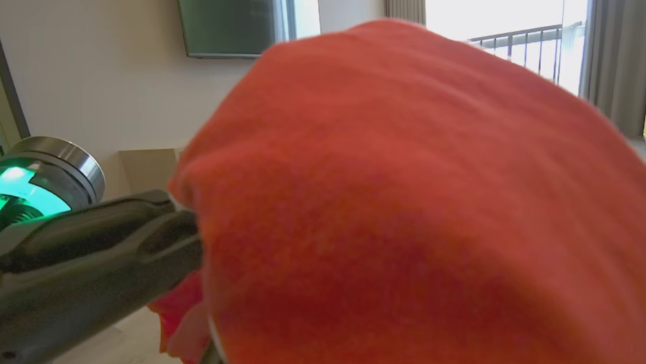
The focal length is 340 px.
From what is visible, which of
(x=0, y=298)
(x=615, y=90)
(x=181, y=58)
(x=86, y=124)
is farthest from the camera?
(x=615, y=90)

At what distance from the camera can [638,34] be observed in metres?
2.66

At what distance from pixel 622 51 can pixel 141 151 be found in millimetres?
3434

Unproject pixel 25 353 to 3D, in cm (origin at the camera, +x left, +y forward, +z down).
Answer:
(7.6, 7.9, 4.4)

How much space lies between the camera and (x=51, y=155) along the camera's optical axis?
0.451 ft

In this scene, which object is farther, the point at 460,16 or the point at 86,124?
the point at 460,16

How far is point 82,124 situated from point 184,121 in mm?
460

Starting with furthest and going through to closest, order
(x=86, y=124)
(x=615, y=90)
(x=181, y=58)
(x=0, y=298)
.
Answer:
(x=615, y=90) → (x=181, y=58) → (x=86, y=124) → (x=0, y=298)

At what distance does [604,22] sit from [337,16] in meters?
2.05

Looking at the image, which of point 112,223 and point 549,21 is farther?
point 549,21

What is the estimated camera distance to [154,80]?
1508 millimetres

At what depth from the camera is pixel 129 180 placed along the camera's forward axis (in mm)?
1441

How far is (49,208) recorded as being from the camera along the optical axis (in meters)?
0.13

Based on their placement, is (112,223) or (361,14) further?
(361,14)

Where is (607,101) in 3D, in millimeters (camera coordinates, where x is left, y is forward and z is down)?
(-2244, 2838, -635)

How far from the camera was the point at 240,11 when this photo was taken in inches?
70.97

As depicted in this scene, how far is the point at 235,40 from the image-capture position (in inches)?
70.51

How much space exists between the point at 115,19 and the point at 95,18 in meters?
0.08

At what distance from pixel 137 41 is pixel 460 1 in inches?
114.24

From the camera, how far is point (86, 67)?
1.28m

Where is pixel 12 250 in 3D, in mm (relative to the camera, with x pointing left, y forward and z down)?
(84, 84, 19)

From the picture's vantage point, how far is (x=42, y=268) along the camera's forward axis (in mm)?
81

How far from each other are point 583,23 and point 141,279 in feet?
12.08
